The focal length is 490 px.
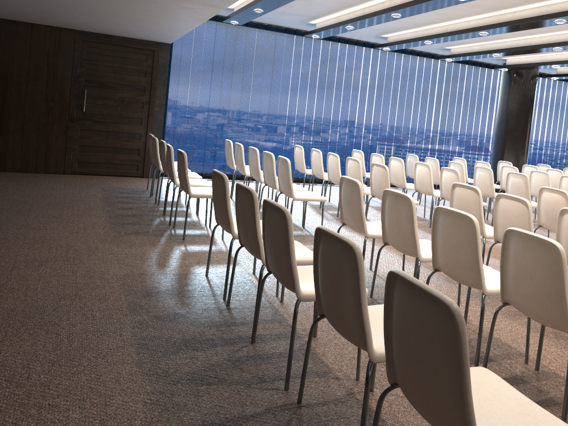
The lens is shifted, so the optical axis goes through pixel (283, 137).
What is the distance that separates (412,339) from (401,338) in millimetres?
63

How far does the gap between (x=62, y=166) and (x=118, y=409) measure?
22.5ft

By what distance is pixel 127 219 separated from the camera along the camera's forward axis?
5.59 m

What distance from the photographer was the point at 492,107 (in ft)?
39.5

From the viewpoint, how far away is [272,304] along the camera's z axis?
3.49 m

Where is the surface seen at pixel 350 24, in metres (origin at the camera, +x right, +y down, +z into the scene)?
(1.06, -1.81, 7.71)

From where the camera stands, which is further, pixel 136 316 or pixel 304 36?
pixel 304 36

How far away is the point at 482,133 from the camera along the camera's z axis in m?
12.0

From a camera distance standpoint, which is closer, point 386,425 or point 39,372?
point 386,425

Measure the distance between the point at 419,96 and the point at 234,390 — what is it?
31.8 feet

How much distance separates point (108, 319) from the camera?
118 inches

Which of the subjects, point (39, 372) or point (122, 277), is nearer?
point (39, 372)

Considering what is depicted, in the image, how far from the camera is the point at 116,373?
2412 mm

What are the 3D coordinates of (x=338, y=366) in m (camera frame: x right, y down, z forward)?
(0.30, 1.27, 2.70)

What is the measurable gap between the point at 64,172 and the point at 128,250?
454 centimetres

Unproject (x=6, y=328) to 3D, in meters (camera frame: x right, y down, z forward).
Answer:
(-1.57, 1.08, 2.75)

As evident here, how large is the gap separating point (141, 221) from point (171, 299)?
2.34 metres

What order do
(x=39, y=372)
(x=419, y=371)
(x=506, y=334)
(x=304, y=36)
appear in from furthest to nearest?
(x=304, y=36) → (x=506, y=334) → (x=39, y=372) → (x=419, y=371)

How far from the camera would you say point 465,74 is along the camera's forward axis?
11664 mm

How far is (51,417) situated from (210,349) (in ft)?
2.97

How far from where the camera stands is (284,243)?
2481mm

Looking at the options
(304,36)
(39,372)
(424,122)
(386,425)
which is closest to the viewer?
(386,425)

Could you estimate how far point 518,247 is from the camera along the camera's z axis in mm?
2502
